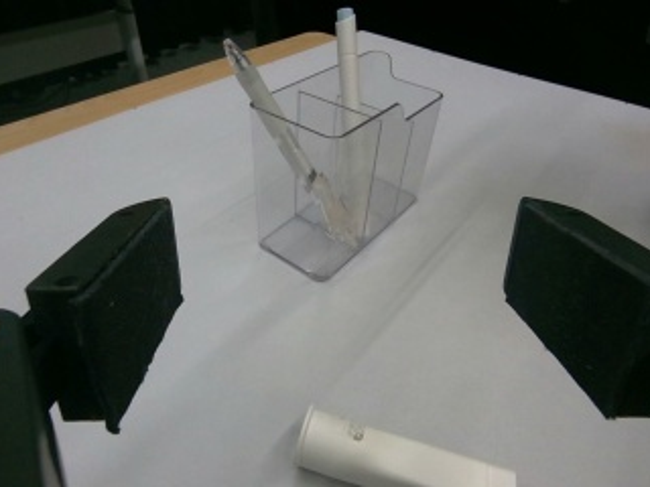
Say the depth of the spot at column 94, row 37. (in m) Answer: about 1.588 m
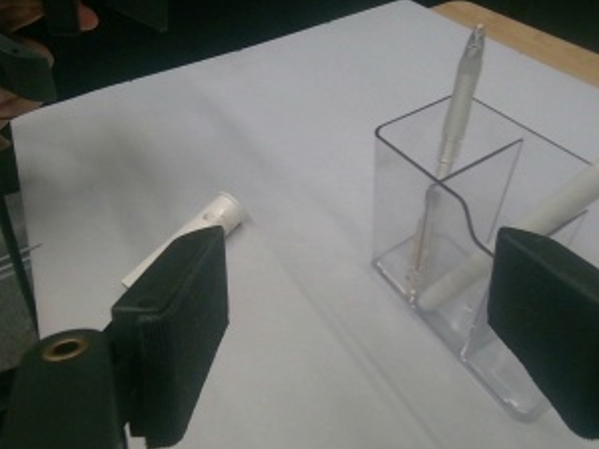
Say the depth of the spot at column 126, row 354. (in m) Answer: about 0.065 m
